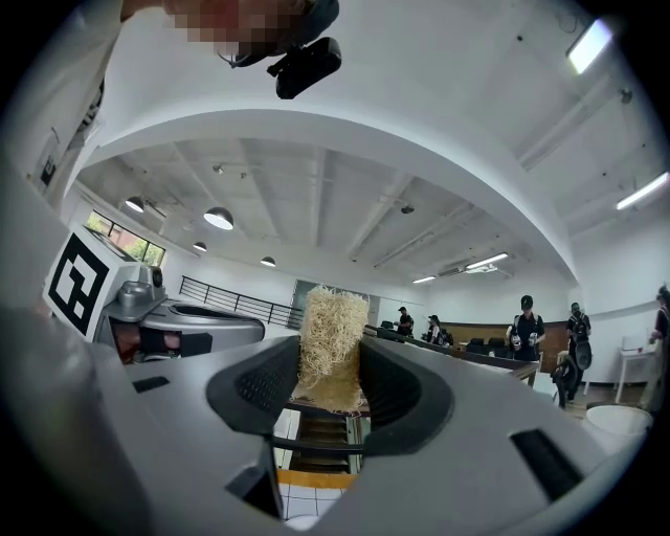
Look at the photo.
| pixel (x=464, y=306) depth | 4.24 metres. |
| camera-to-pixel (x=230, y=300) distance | 6.04 metres. |
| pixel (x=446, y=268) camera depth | 4.72 metres. |
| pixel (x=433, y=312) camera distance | 5.49 metres. |
